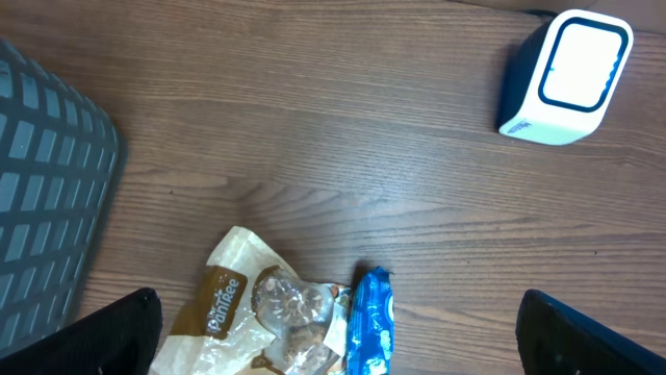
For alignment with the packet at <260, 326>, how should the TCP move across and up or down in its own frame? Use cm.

In the gripper's frame, pointing the fingers straight at the packet at <260, 326> calls for a shift of 7.7 centimetres to the left and 21.0 centimetres down.

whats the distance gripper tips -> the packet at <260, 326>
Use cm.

The gap is 28.6 centimetres.

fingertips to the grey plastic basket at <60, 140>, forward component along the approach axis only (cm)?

About 18.6 centimetres, forward only.

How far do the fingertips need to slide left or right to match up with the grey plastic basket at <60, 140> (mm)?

From here, 219 millimetres to the left.

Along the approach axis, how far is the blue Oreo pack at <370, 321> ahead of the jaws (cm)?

Roughly 18.3 centimetres.

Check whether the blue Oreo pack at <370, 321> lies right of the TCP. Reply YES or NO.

YES

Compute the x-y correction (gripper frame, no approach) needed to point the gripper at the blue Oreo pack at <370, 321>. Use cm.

Shift 3.8 centimetres to the right and 20.6 centimetres down.

